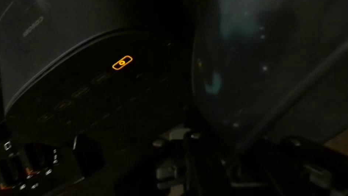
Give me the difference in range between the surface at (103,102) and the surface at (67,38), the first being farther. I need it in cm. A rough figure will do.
7 cm
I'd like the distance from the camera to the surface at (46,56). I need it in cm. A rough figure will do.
27 cm
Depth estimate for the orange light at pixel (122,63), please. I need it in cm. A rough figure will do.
28 cm
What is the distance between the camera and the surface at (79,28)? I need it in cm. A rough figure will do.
26 cm
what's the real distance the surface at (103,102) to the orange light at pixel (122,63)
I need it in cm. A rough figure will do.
8 cm
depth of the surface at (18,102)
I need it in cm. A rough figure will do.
29 cm
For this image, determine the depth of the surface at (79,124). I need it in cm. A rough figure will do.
37 cm
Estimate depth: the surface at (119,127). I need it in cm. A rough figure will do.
41 cm
